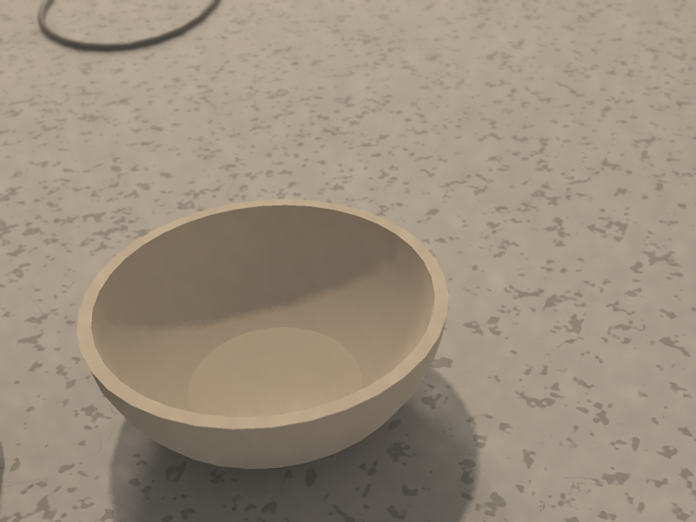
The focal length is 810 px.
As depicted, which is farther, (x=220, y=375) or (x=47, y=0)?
(x=47, y=0)

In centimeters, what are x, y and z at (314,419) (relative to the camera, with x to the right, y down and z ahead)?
(-0.6, 2.9, 15.0)

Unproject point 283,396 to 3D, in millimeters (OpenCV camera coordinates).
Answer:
(-16, 32, 194)

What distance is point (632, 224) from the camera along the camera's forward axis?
0.846 ft

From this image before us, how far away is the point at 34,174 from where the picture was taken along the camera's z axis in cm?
29.8

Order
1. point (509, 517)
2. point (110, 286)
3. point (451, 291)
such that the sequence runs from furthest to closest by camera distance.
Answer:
1. point (451, 291)
2. point (110, 286)
3. point (509, 517)

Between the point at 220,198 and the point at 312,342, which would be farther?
the point at 220,198

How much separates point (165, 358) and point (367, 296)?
5.3 cm

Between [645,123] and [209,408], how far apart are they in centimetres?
21.3

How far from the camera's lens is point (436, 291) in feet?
0.592

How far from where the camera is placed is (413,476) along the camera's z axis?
178 mm

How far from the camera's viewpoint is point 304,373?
200 millimetres

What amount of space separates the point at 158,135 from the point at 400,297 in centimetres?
16.1

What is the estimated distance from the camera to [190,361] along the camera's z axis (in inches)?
8.02

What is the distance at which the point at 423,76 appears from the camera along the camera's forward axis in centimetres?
36.1

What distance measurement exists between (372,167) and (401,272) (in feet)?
0.330

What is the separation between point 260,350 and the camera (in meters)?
0.208
